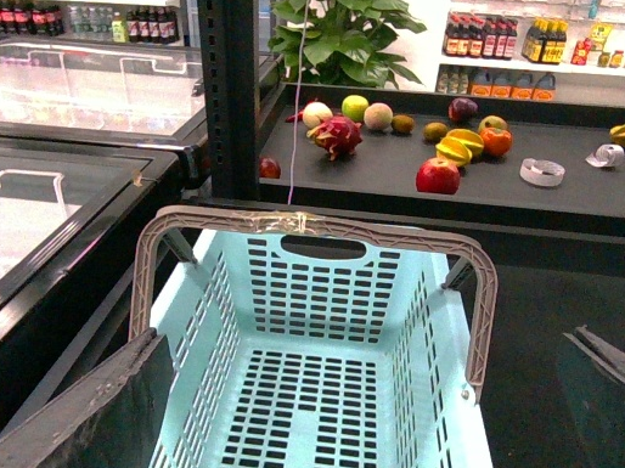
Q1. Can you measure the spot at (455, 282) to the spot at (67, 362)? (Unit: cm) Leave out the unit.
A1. 44.7

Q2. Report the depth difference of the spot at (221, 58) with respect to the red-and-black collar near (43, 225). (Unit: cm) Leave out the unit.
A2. Not in frame.

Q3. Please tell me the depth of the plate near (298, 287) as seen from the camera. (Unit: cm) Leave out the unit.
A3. No plate in this image.

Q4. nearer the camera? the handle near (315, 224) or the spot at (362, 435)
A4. handle near (315, 224)

